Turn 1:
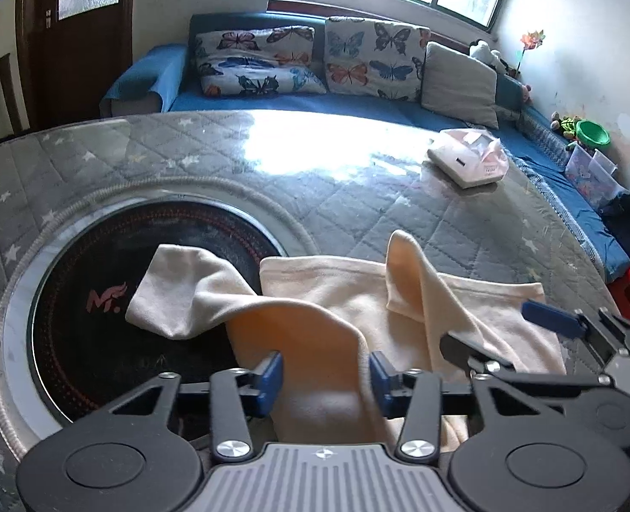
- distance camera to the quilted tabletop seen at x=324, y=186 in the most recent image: 13.7 inches
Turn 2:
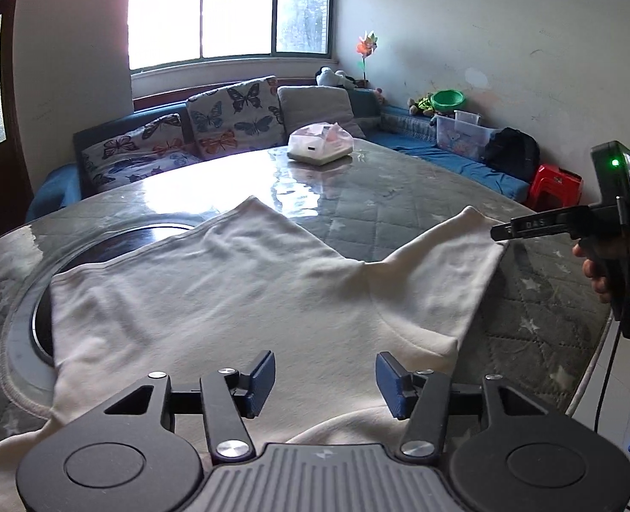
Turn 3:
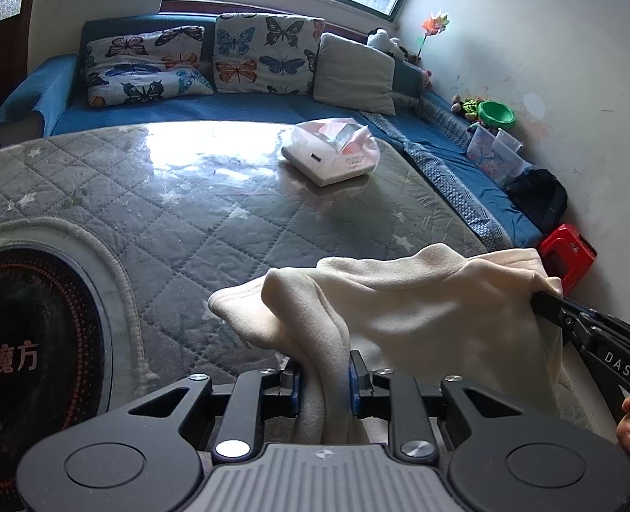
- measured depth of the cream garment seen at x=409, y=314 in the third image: 7.5 inches
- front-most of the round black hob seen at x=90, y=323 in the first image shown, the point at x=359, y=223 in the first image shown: the round black hob seen at x=90, y=323 in the first image shown
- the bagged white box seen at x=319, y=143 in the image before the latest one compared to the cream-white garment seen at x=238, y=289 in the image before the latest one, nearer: the cream-white garment
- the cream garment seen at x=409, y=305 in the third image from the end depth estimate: 9.2 inches
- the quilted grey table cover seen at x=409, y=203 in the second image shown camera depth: 17.3 inches
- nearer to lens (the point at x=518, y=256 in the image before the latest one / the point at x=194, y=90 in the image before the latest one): the point at x=518, y=256 in the image before the latest one
